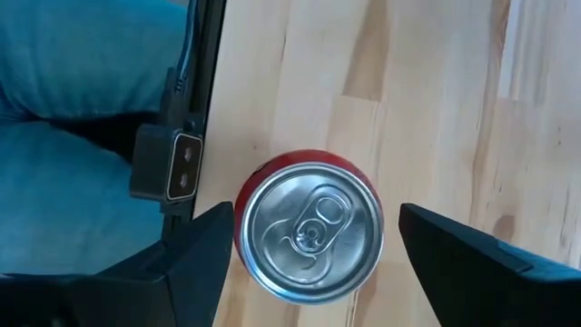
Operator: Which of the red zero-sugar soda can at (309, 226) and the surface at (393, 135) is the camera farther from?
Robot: surface at (393, 135)
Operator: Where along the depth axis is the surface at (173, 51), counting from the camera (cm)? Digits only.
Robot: 37.1
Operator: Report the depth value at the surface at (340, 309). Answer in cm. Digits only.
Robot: 23.4
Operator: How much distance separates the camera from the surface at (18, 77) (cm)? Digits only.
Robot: 36.3
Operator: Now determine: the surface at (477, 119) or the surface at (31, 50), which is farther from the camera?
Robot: surface at (31, 50)
